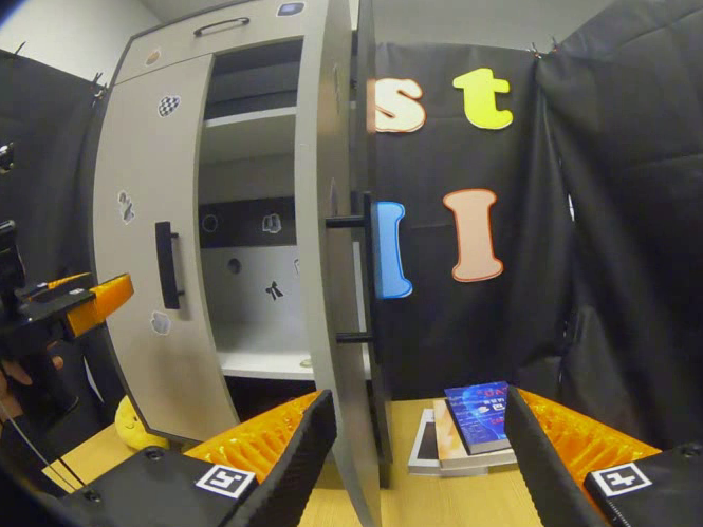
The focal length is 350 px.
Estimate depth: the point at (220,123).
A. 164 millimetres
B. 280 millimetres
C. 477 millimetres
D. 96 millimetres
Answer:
C
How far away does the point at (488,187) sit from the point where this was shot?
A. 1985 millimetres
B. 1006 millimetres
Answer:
B
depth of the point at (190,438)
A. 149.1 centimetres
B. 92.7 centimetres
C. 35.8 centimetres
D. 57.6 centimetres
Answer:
D
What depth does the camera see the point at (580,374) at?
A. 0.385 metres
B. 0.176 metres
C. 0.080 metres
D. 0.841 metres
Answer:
D
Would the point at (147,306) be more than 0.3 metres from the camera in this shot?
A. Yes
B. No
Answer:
A
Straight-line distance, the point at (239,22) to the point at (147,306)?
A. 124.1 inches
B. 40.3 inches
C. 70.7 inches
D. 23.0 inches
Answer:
D
